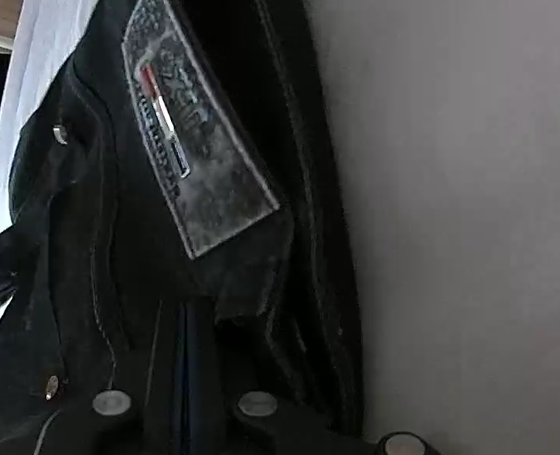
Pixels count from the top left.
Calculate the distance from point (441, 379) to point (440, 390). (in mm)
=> 3
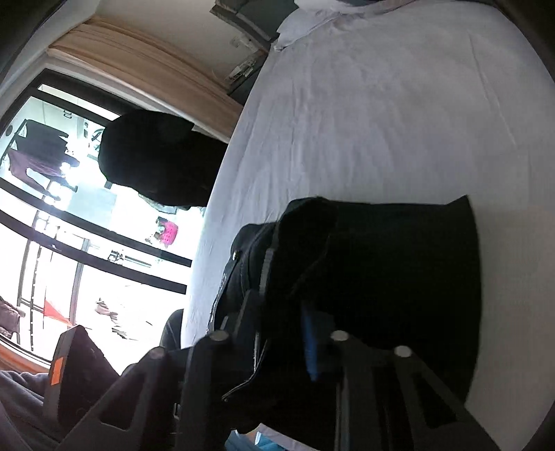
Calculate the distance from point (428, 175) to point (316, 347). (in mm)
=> 214
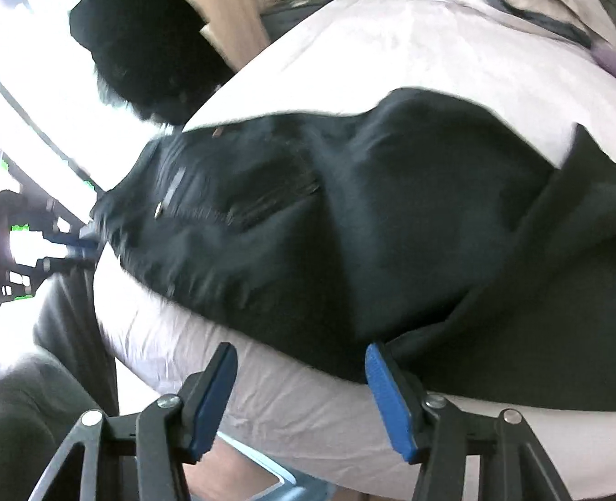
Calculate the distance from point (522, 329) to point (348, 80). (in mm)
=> 391
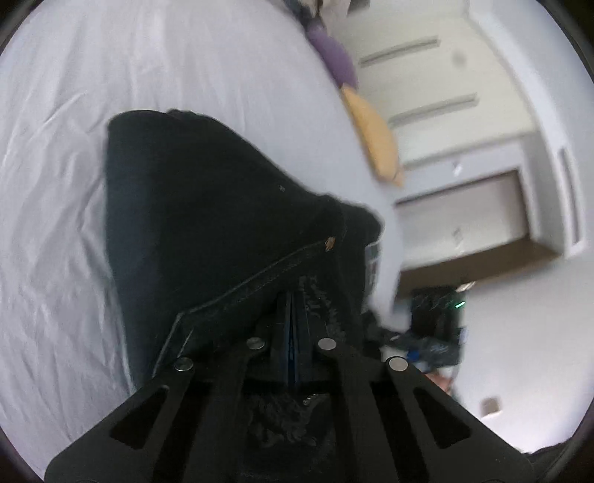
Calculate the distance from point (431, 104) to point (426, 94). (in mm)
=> 141
